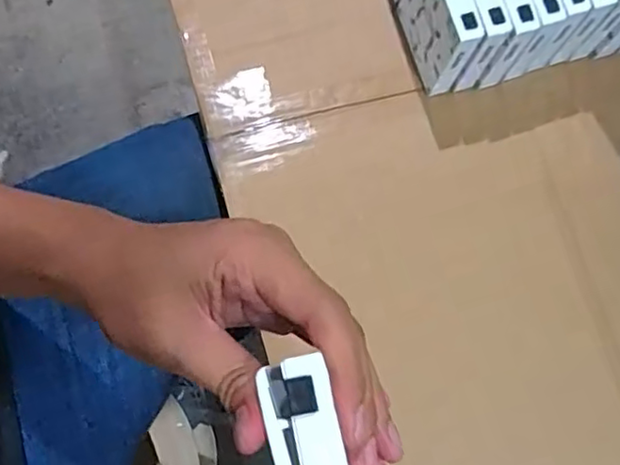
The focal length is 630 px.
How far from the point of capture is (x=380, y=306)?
1.679 ft

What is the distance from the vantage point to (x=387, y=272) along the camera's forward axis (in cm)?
52.2

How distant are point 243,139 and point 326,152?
0.231 ft

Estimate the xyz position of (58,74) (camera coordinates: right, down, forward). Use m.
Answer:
(-0.539, -0.335, 1.350)

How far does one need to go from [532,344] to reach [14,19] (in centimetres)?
130.2

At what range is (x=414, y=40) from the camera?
566 millimetres

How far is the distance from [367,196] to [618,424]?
10.47 inches

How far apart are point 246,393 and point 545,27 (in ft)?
1.277

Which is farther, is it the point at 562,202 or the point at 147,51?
the point at 147,51

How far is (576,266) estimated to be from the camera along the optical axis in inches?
20.77

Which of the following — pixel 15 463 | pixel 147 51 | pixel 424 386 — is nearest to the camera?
pixel 15 463

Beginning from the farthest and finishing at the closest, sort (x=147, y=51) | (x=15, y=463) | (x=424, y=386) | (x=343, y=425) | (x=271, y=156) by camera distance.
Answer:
(x=147, y=51)
(x=271, y=156)
(x=424, y=386)
(x=15, y=463)
(x=343, y=425)

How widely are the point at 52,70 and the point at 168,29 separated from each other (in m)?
0.263

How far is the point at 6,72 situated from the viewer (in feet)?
4.384

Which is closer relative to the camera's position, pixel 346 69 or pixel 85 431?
pixel 85 431

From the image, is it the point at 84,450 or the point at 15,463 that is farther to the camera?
the point at 84,450

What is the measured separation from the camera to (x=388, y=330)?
0.504 meters

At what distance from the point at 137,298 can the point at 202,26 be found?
363mm

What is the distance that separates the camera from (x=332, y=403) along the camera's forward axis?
22.1cm

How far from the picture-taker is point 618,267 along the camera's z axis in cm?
52.9

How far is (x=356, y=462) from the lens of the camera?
22.2 centimetres

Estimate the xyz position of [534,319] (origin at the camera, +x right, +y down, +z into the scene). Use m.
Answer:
(0.177, 0.070, 0.511)

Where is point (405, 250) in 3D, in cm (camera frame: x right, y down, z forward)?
(7.7, 1.6, 52.6)
